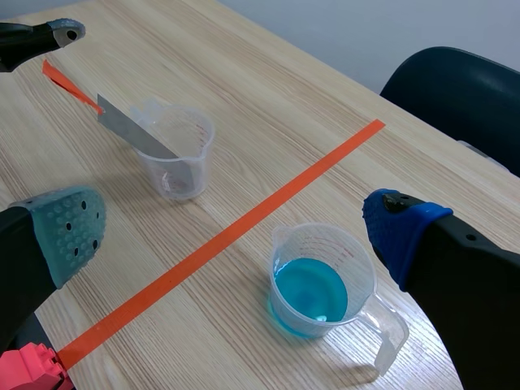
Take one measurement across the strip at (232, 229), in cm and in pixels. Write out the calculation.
True size ≈ 53.2 cm
Endpoints: (61, 362), (377, 119)
Size in the image = √((377 - 61)² + (362 - 119)²) = 399 px
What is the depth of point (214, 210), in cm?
40.0
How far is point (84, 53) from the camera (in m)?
0.582
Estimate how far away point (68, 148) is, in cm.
44.1
